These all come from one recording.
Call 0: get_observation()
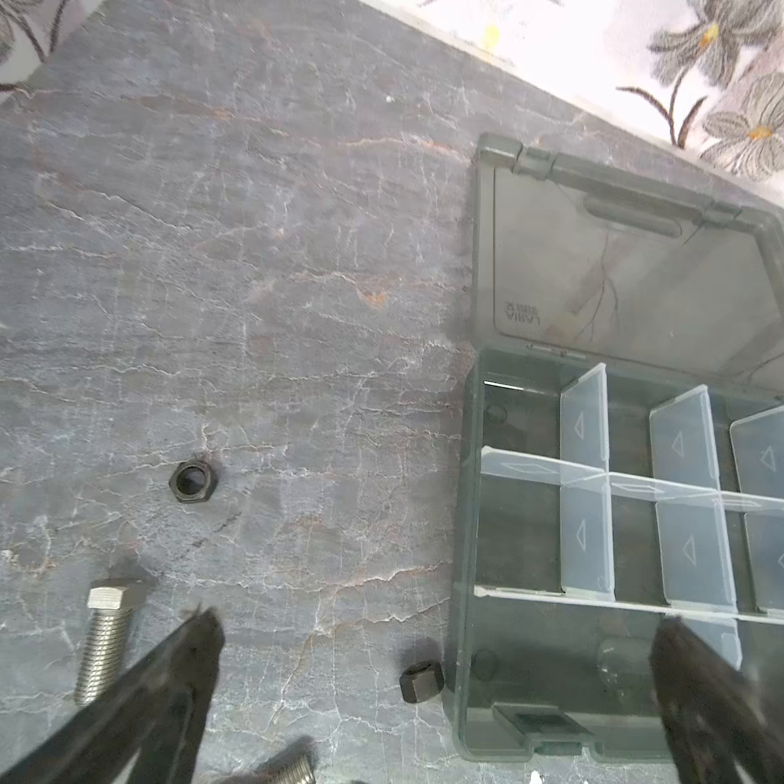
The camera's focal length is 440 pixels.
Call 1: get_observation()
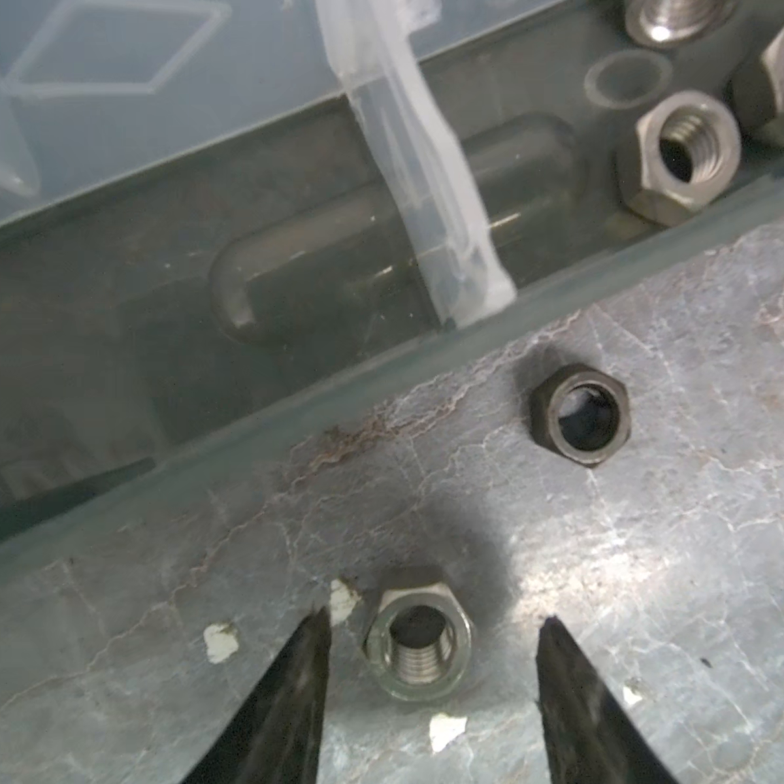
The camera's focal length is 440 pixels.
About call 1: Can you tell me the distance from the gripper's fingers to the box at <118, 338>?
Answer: 3.8 inches.
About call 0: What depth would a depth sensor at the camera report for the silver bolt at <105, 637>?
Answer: 8.2 inches.
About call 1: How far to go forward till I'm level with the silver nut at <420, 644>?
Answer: 0.4 inches.
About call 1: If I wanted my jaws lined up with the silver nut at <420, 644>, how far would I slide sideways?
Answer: Left by 0.1 inches.
